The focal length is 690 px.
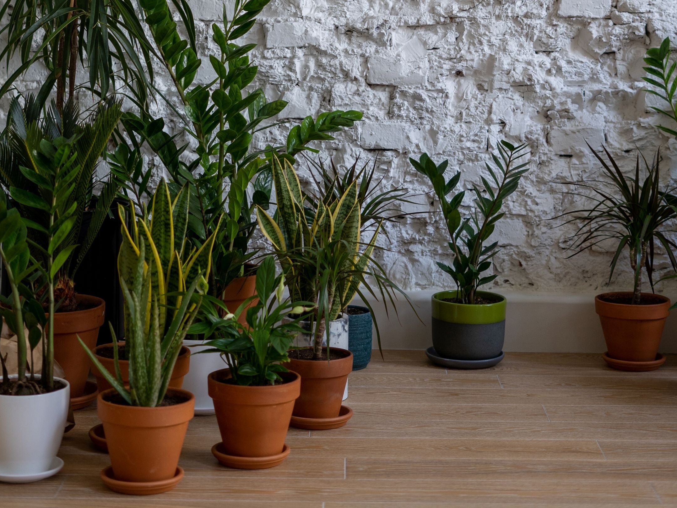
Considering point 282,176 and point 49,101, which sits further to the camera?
point 49,101

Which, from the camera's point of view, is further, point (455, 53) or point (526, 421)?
point (455, 53)

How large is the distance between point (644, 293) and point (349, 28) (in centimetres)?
171

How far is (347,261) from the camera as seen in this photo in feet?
7.41

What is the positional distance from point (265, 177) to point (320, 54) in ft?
2.57

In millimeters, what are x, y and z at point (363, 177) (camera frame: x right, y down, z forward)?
(100, -309, 2766)

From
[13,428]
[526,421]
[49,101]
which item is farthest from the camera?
[49,101]

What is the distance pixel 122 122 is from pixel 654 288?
237cm

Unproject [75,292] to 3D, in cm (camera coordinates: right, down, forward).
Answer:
(-94, 14, 242)

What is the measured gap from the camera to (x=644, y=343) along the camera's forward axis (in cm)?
273

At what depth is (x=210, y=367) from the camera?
216 centimetres

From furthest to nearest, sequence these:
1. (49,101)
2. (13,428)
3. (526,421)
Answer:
1. (49,101)
2. (526,421)
3. (13,428)

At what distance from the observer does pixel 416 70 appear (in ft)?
9.76

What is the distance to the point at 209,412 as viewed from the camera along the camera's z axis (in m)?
2.20

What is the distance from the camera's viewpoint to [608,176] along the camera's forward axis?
298cm

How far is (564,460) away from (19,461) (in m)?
1.41

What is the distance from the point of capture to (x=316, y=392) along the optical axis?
2052mm

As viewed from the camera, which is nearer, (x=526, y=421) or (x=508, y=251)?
(x=526, y=421)

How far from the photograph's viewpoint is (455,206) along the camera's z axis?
2.73 metres

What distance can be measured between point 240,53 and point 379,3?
1.00 meters

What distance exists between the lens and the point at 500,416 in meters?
2.23

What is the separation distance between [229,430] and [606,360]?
68.3 inches

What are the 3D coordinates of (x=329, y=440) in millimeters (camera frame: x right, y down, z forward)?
(-26, 543, 1998)
